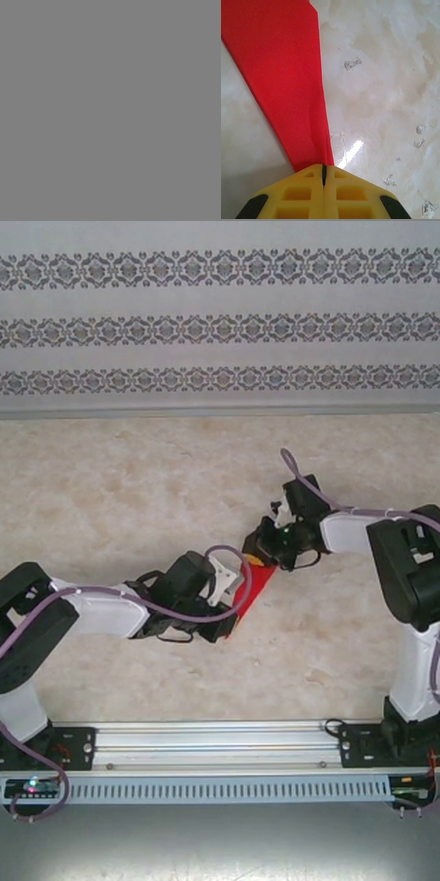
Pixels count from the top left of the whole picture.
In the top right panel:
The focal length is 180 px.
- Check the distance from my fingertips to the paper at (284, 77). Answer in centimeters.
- 6 cm
